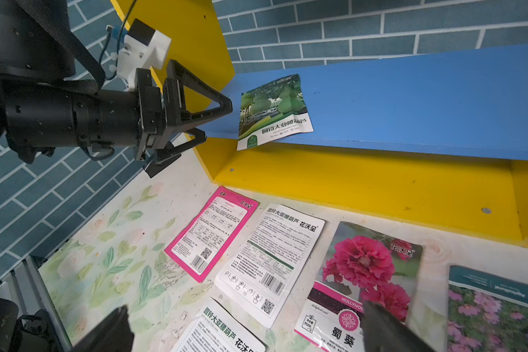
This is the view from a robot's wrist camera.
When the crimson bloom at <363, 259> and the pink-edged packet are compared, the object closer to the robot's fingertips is the crimson bloom.
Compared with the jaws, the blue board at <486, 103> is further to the right in the image.
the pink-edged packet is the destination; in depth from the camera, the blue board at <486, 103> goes farther
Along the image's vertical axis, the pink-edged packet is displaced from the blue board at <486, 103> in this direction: down.
